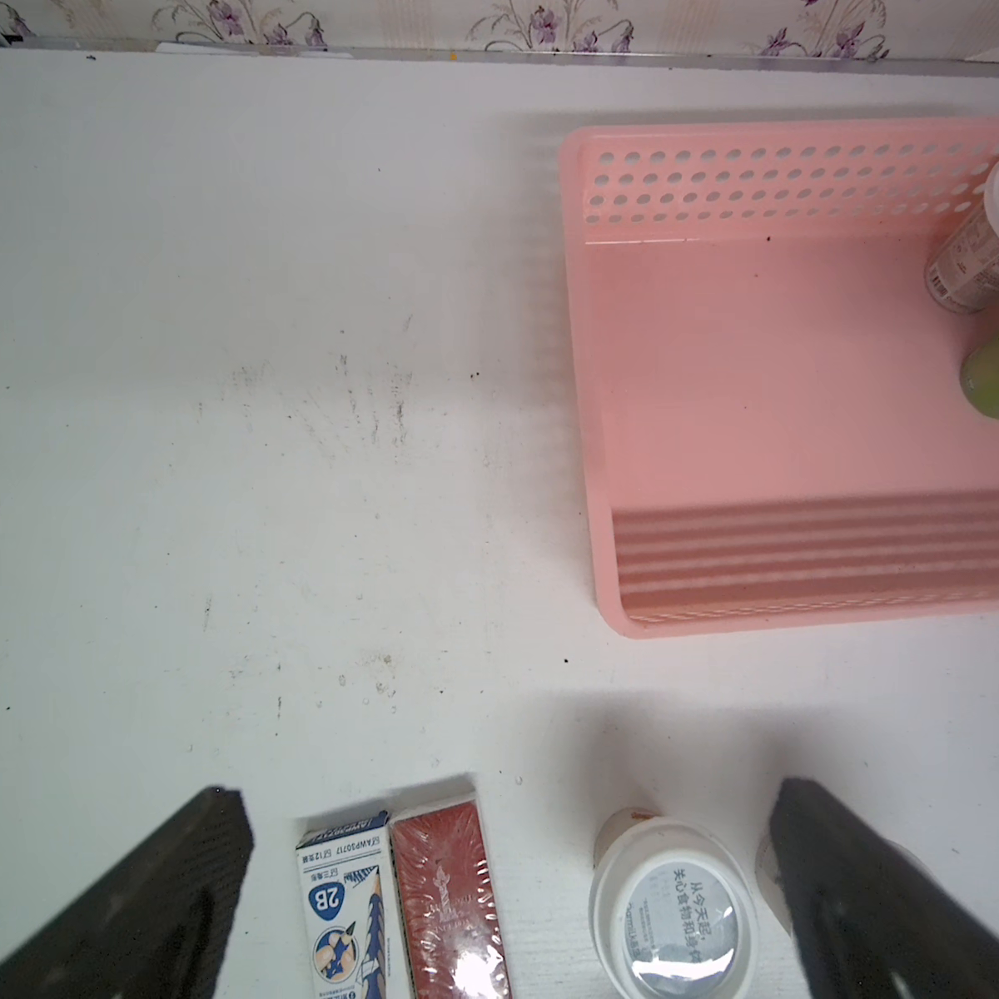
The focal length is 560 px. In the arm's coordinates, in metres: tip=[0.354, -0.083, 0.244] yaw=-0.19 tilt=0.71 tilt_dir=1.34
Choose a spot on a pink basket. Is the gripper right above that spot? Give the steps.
Pink basket: at (807, 487)
Spot straight below the gripper: (497, 688)
Gap right in the picture ≈ 0.193 m
Gap up in the picture ≈ 0.112 m
Picture right, in the arm's axes = (cos(yaw), sin(yaw)) = (cos(-0.19), sin(-0.19)) = (0.982, -0.189)
Picture up, in the arm's axes = (-sin(yaw), cos(yaw)) = (0.189, 0.982)
Move = gap right × picture right + gap up × picture up = 0.193 × (0.982, -0.189) + 0.112 × (0.189, 0.982) = (0.211, 0.074) m
Target = tip + move = (0.354, -0.083) + (0.211, 0.074) = (0.565, -0.009) m
Length of the move = √(0.211² + 0.074²) = 0.224 m
Lined up (within 0.02 m)? 0.224 ≥ 0.02, so no
